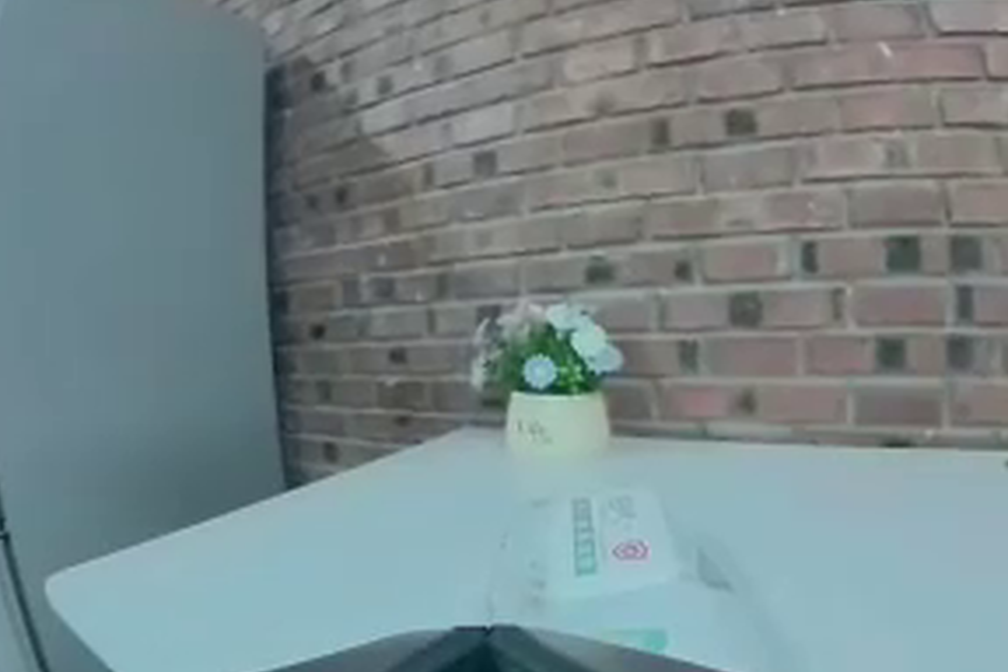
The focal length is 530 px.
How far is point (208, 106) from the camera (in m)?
0.74
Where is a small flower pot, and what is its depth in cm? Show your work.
Position in the image: (547, 425)
Edge pixels: (505, 425), (607, 425)
Apparent size = 607 - 505 = 102 px
Actual size ~ 11.8 cm
Distance from the camera = focal length * actual size / apparent size = 530 * 11.8 / 102 = 61.3 cm
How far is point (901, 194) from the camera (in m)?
0.52
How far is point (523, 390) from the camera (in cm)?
60.9
